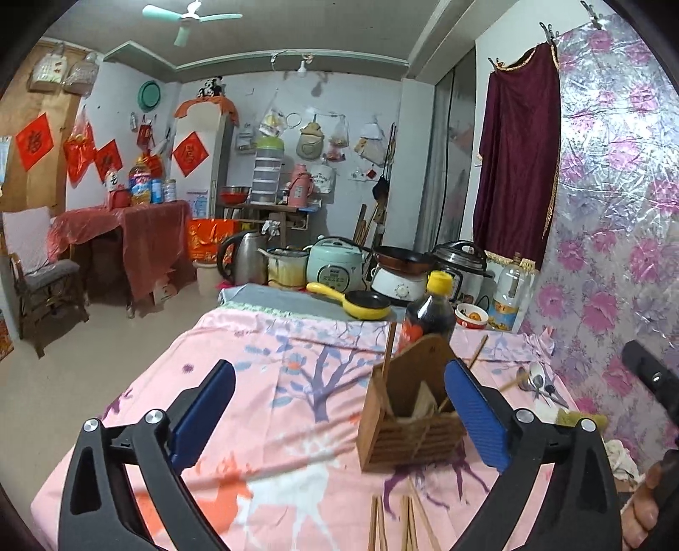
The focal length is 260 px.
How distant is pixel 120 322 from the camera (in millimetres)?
1340

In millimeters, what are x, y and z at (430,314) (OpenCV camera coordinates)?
(118, 35, 332)

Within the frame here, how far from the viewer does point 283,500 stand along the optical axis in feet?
0.800

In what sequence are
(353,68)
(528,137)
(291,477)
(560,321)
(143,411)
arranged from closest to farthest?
(291,477), (143,411), (560,321), (528,137), (353,68)

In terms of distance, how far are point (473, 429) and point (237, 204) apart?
226.1 centimetres

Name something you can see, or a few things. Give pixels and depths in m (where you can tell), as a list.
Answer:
- dark soy sauce bottle (429, 316): 0.331 m
- floral-covered wall (615, 254)
- brown slatted wooden utensil holder (408, 428): 0.283 m
- pink deer-print tablecloth (263, 407): 0.397 m
- yellow pan (361, 303): 0.807 m

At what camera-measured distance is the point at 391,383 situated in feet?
1.045

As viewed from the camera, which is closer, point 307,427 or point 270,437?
point 270,437

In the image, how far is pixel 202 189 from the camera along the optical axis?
2.043 metres

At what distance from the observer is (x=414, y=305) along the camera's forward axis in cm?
35.1

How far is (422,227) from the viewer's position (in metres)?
2.297

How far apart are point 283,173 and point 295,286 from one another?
178.8 centimetres

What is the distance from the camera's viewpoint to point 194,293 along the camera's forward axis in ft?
6.412

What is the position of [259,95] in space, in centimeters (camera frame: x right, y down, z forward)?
(-83.3, -198.4, 203.6)

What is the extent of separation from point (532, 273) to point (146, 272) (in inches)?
81.85

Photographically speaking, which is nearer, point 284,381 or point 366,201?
point 284,381

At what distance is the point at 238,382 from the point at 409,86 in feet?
8.702

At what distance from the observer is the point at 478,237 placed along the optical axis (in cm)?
107.1
